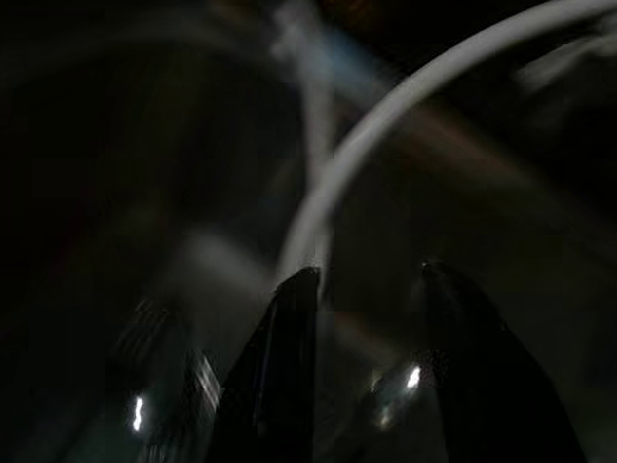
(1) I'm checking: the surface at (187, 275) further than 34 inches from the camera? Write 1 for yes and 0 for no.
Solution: 0
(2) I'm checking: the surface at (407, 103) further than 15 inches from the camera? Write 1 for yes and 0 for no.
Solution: 0
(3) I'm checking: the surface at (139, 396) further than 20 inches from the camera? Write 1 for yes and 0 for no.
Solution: 0
